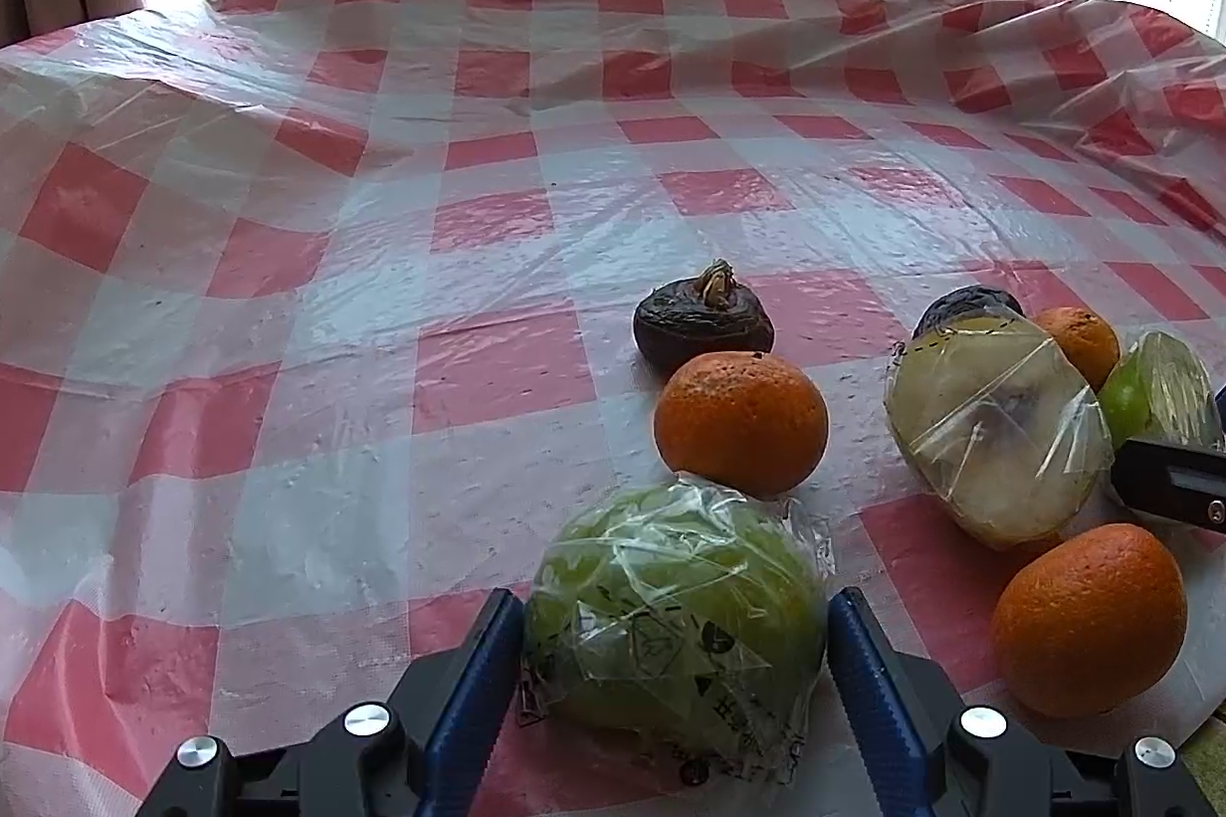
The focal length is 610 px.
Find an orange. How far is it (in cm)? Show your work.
Location: (741, 420)
Edge pixels: (662, 393), (825, 445)
Size in the image = sqrt((825 - 662)^2 + (445 - 393)^2) = 171 px
Physical size: about 3.9 cm
Distance = focal length * physical size / size in the image = 610 * 3.9 / 171 = 13.9 cm
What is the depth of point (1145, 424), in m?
0.131
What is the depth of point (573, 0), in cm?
41.0
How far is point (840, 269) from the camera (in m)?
0.234
